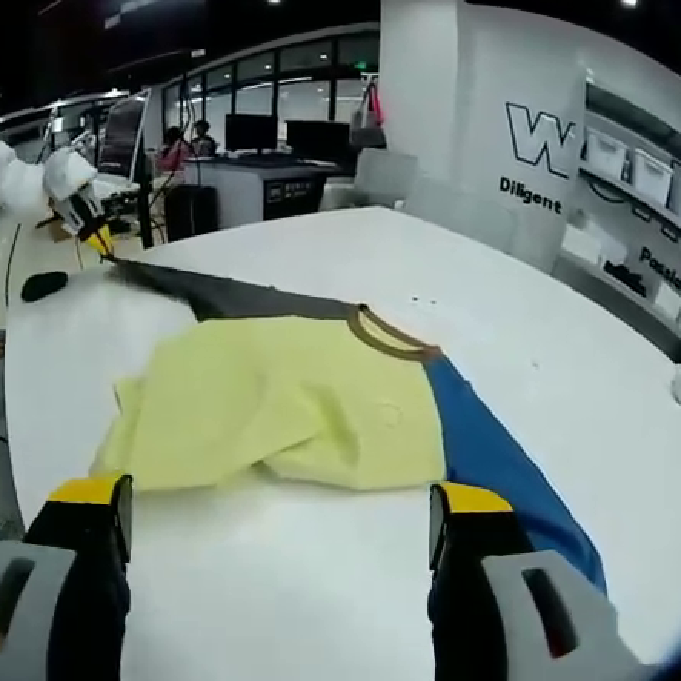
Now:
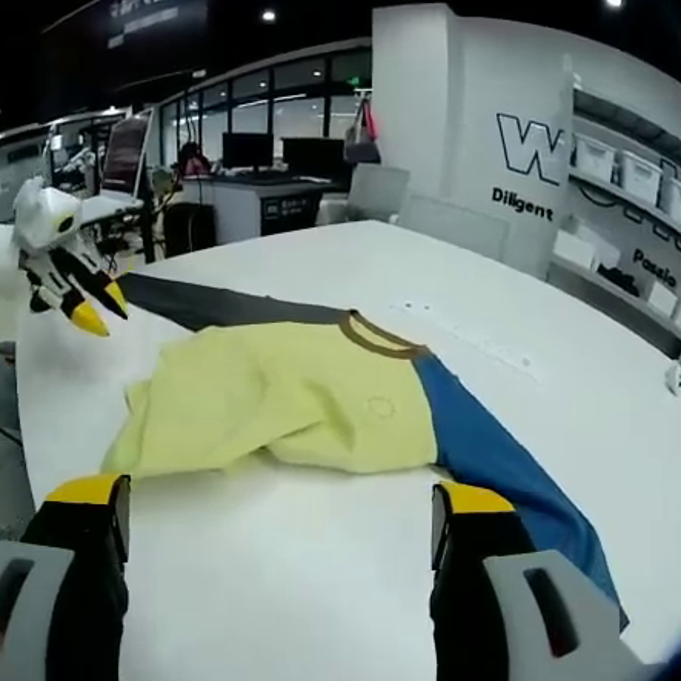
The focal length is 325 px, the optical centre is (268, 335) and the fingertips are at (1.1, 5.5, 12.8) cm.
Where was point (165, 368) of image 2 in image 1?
[159, 364]
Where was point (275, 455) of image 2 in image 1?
[273, 470]
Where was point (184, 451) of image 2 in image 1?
[175, 464]
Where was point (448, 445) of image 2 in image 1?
[456, 460]
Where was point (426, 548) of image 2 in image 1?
[424, 550]
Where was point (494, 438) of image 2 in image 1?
[504, 454]
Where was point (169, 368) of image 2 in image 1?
[164, 364]
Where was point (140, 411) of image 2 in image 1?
[131, 411]
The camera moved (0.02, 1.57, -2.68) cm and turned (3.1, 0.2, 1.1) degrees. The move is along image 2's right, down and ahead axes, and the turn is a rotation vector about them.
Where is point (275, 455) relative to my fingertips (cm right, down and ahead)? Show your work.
Match in image 1: (273, 470)
Lens distortion: small
Corrected for the turn = (273, 470) rotated by (-3.1, -0.2, -1.1) degrees = (275, 491)
Parallax in y = 491 − 455 = 36 px
Pixels from centre = 491 − 335 = 156 px
Depth = (focal length × move down − pixels from centre × move ahead) ÷ parallax = (325 × 1.57 − 156 × (-2.68)) ÷ 36 = (510.25 − (-418.08)) ÷ 36 = 928.33 ÷ 36 = 25.8 cm
Right of the camera ≈ 0.6 cm
Down from the camera ≈ 10.0 cm
From the fingertips = (right, down, depth) − fingertips = (0.6, 10.0, 25.8) − (1.1, 5.5, 12.8) = (-0.5, 4.5, 13.0) cm
Between the fingers? no
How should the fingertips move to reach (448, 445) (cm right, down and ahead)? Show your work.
Match in image 1: (456, 460)
Lens distortion: too large to triangulate
Depth by eye ≈ 26.3 cm
Right of the camera ≈ 17.1 cm
Down from the camera ≈ 10.4 cm
From the fingertips = (right, down, depth) − fingertips = (17.1, 10.4, 26.3) − (1.1, 5.5, 12.8) = (16.0, 4.9, 13.5) cm
Between the fingers? no
